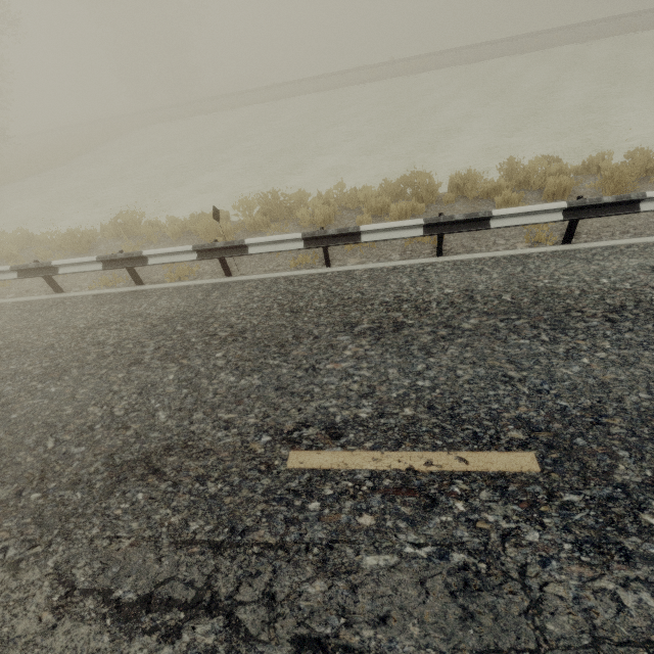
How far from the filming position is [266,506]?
2.92 meters

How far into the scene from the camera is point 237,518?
9.46 ft

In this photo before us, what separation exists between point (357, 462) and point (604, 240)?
5595mm

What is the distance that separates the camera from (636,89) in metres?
14.4

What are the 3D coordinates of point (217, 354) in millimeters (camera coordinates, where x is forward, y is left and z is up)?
(4574, 1537, -379)

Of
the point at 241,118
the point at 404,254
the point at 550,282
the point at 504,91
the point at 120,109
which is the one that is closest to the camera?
the point at 550,282

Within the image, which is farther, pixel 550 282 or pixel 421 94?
pixel 421 94

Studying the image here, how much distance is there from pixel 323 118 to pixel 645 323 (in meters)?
23.7

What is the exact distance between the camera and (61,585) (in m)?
2.73

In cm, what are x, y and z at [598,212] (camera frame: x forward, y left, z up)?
(479, -397, 168)

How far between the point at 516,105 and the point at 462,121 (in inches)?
122

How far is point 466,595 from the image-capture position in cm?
226

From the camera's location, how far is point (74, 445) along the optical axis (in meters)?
3.78

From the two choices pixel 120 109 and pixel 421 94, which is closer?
pixel 421 94

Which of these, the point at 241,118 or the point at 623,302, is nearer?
the point at 623,302

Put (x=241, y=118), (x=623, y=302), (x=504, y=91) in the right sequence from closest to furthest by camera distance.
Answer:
(x=623, y=302)
(x=504, y=91)
(x=241, y=118)

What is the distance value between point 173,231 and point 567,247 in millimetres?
8642

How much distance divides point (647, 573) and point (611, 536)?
0.24 metres

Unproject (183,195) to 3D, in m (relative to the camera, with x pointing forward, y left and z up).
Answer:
(13.59, 5.97, 5.46)

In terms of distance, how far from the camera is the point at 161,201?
13.5 metres

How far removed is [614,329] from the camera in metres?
3.75
